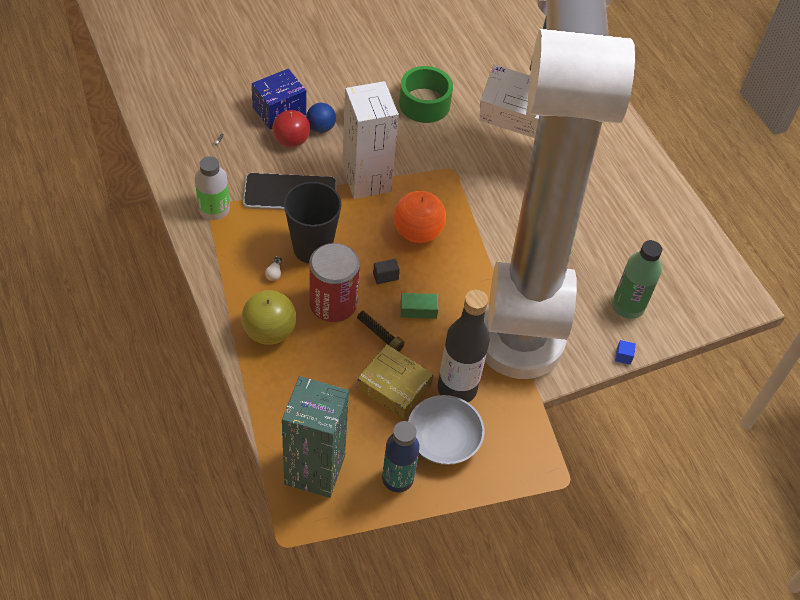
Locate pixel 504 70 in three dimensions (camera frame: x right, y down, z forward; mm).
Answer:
(167, -368, 1803)

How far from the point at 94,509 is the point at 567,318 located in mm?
1208

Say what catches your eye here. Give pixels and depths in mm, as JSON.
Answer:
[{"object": "block", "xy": [419, 305], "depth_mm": 1720}]

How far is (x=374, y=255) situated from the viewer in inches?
70.90

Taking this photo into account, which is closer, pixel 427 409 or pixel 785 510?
pixel 427 409

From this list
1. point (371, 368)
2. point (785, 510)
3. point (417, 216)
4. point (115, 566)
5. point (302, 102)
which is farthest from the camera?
point (785, 510)

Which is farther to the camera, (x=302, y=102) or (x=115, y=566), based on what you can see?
(x=115, y=566)

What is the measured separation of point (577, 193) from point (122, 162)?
4.882 feet

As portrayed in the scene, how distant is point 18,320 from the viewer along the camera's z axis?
8.432 ft

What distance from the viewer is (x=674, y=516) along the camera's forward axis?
240.2 centimetres

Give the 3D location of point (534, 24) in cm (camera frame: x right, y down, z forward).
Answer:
(25.5, -52.3, 213.8)

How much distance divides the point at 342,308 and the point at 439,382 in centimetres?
18.6

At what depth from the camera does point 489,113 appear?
72.18 inches

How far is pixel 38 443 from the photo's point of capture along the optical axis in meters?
2.400

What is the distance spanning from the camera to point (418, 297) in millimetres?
1729

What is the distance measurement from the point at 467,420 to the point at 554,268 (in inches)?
10.24

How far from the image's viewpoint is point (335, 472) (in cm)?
153.4

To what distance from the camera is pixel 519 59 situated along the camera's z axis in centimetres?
208.1
